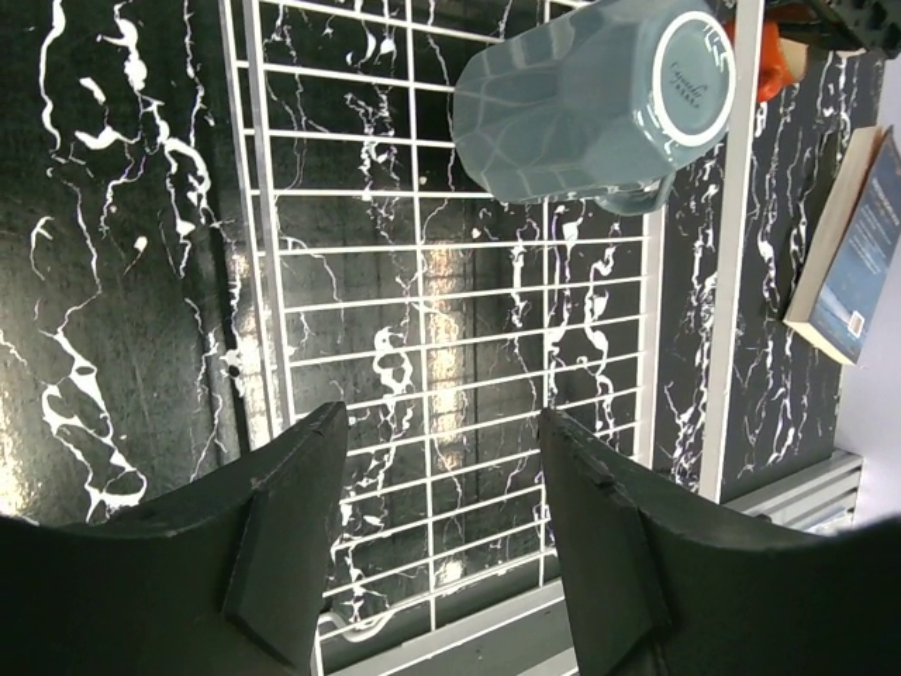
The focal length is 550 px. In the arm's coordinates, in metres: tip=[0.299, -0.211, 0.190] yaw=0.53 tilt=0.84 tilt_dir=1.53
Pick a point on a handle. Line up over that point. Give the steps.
Handle: pixel (642, 204)
Where the gripper would land: (280, 324)
Error right in the image ≈ 0.166 m
Error up in the image ≈ 0.066 m
Image right, in the arm's axes = (cos(yaw), sin(yaw)) = (cos(0.53), sin(0.53)) = (0.863, 0.506)
Image up, in the arm's axes = (-sin(yaw), cos(yaw)) = (-0.506, 0.863)
Move = error right × image right + error up × image up = 0.166 × (0.863, 0.506) + 0.066 × (-0.506, 0.863) = (0.110, 0.141) m
Target = tip + move = (0.299, -0.211) + (0.110, 0.141) = (0.409, -0.070) m
Length of the move = √(0.110² + 0.141²) = 0.179 m
Lined up before the move (within 0.02 m)? 0.179 ≥ 0.02, so no
